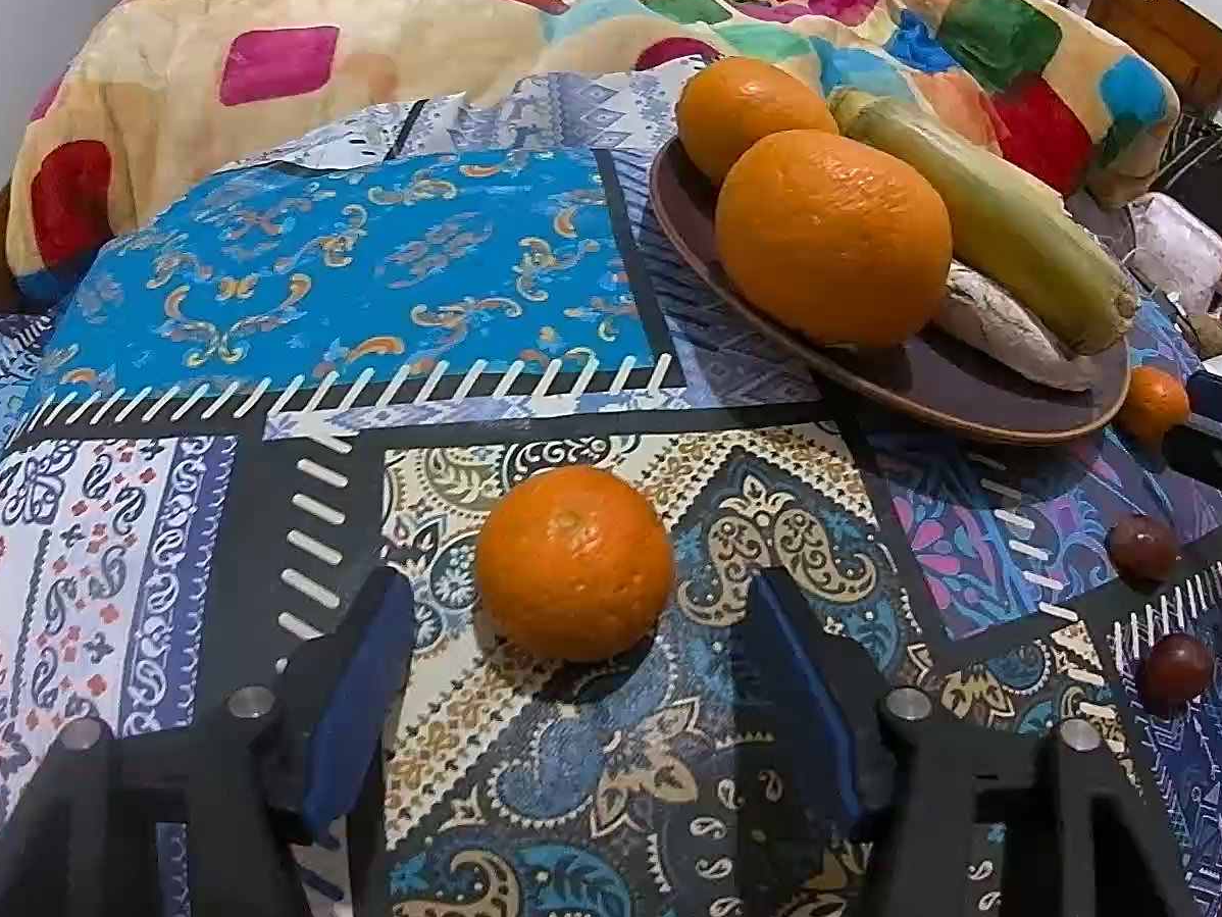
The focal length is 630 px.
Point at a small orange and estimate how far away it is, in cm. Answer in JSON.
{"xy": [573, 564], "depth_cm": 10.3}
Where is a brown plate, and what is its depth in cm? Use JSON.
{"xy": [1020, 399], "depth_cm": 16.2}
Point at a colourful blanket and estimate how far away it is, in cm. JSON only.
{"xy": [479, 6], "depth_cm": 42.2}
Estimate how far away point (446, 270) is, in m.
0.188
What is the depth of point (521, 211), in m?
0.210
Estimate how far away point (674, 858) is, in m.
0.093
